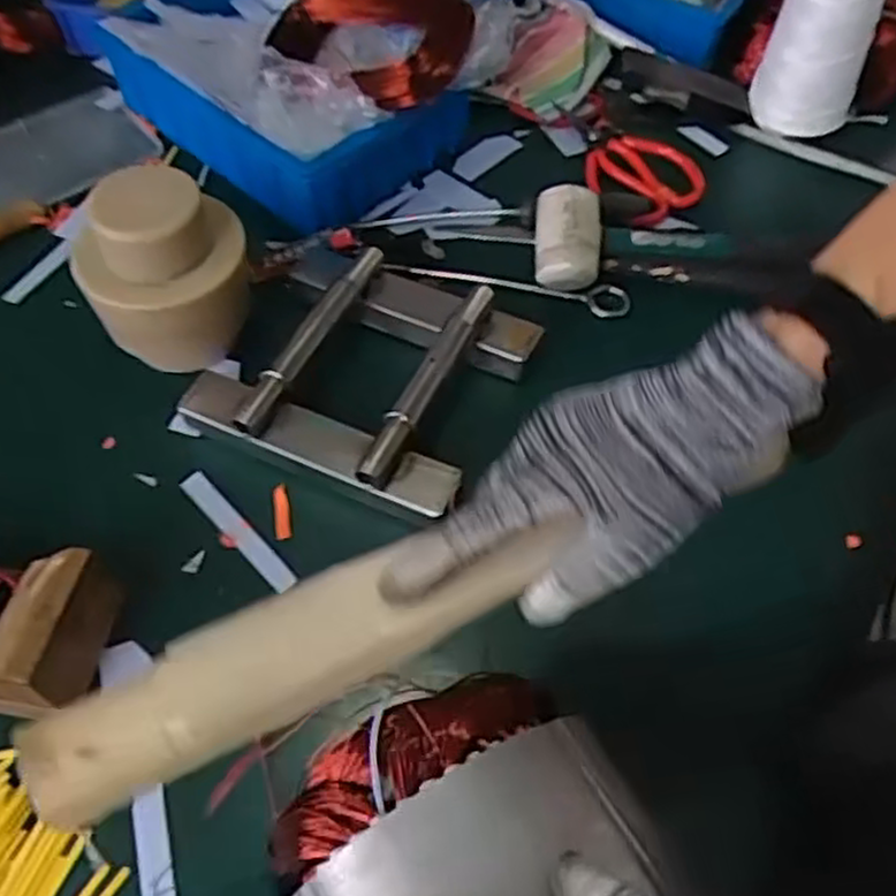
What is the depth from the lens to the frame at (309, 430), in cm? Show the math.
Edges: (195, 379), (459, 490)
Physical size across the view ≈ 20.1 cm
Apparent size = √((459 − 195)² + (490 − 379)²) = 286 px
Focal length ≈ 870 px
Depth = focal length × physical size ÷ apparent size = 870 × 20.1 ÷ 286 = 61.1 cm
